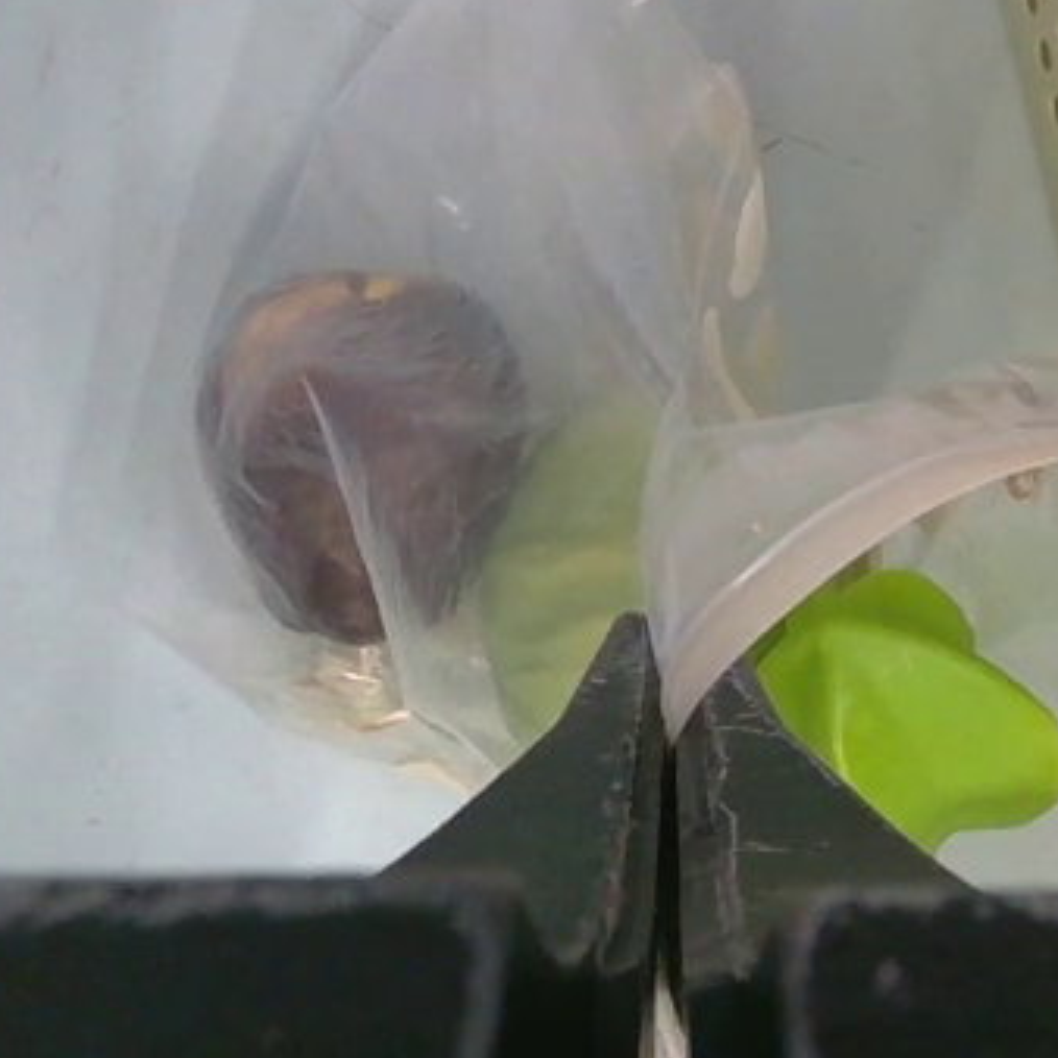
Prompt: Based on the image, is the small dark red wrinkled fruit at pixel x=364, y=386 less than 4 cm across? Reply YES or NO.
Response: NO

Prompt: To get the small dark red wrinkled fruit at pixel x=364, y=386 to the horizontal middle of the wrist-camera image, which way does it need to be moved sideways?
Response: right

